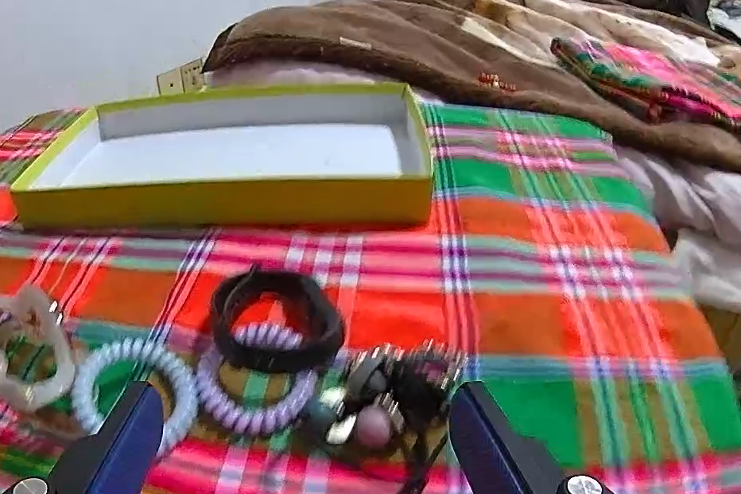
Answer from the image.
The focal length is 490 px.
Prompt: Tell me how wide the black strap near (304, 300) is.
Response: about 5.6 cm

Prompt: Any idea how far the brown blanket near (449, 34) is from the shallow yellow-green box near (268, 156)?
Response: about 45.3 cm

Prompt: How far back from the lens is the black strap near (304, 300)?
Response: about 22.3 cm

